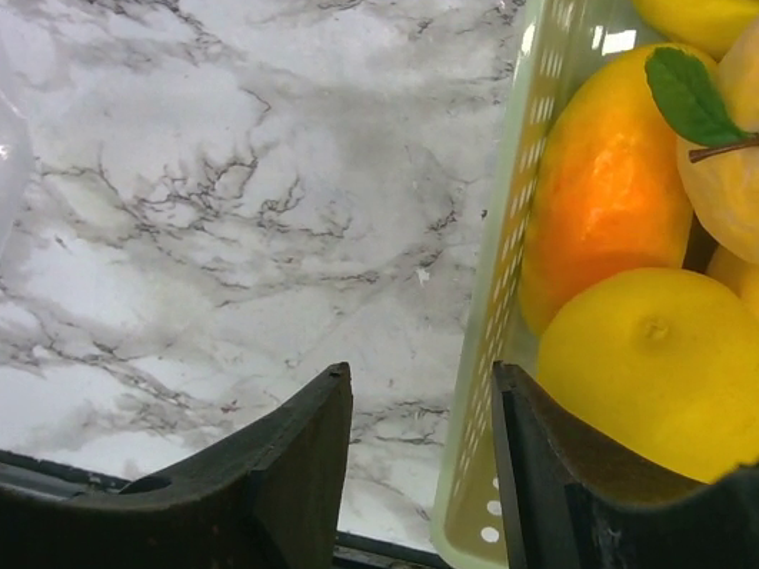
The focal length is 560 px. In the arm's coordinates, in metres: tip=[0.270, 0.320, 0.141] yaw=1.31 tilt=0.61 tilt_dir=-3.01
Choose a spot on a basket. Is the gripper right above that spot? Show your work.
Basket: pixel (506, 245)
Spot straight below the gripper: (462, 324)
Gap right in the image ≈ 0.011 m
Gap up in the image ≈ 0.024 m
Image right, in the arm's axes = (cos(yaw), sin(yaw)) = (cos(1.31), sin(1.31)) = (0.258, 0.966)
Image up, in the arm's axes = (-sin(yaw), cos(yaw)) = (-0.966, 0.258)
Move = gap right × image right + gap up × image up = 0.011 × (0.258, 0.966) + 0.024 × (-0.966, 0.258) = (-0.020, 0.017) m
New position = tip + move = (0.270, 0.320) + (-0.020, 0.017) = (0.250, 0.337) m
Length of the move = √((-0.020)² + 0.017²) = 0.026 m
Lined up (within 0.02 m)? 0.026 ≥ 0.02, so no
